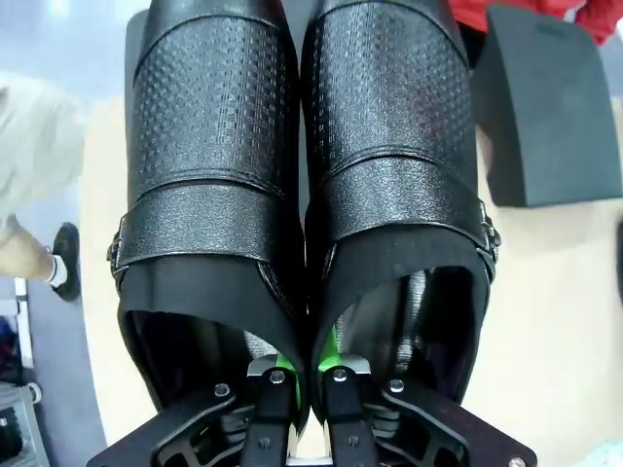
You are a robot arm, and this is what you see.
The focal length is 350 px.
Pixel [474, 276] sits 0.109 metres from the camera.
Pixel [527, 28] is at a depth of 0.280 metres.
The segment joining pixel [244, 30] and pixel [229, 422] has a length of 0.142 metres.
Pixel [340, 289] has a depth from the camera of 0.109 metres.
